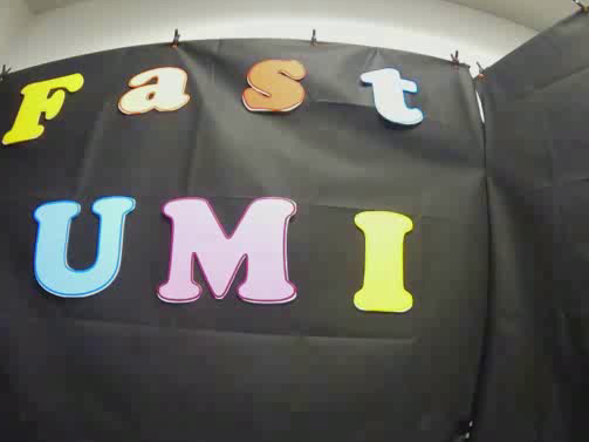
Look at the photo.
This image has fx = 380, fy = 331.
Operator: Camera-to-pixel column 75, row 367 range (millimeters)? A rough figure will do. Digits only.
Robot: 846
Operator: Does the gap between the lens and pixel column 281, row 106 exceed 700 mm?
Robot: yes
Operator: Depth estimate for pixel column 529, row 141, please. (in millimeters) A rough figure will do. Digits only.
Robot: 1015
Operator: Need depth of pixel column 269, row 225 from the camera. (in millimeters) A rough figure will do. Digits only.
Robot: 1015
